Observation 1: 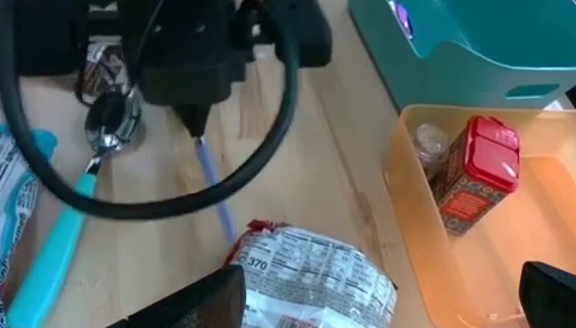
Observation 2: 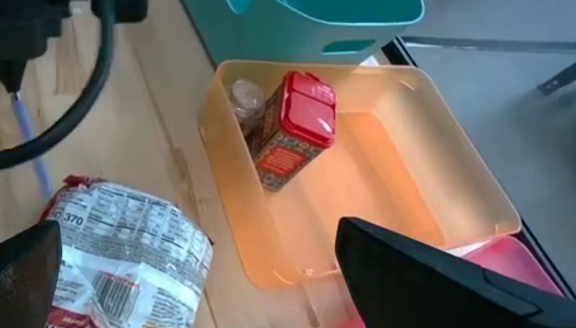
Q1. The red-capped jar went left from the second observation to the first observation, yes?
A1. no

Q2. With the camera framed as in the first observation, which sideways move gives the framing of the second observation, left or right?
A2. right

